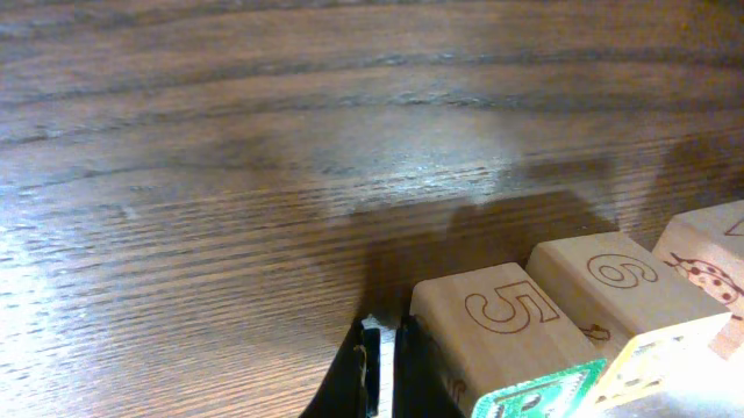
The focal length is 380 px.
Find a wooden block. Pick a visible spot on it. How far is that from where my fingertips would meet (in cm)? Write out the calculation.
Where the fingertips would meet: at (368, 343), depth: about 9.5 cm
Wooden block: at (642, 312), depth: about 8.0 cm
Ahead = object depth - fingertip depth = 8.0 - 9.5 = -1.5 cm
Right of the fingertips: about 5.9 cm
Down from the fingertips: about -1.1 cm
Distance = sqrt(ahead^2 + right^2 + down^2) = sqrt((-1.5)^2 + 5.9^2 + (-1.1)^2) = 6.2 cm
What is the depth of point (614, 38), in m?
0.070
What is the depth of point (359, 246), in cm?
7.9
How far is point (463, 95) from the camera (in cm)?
6.7
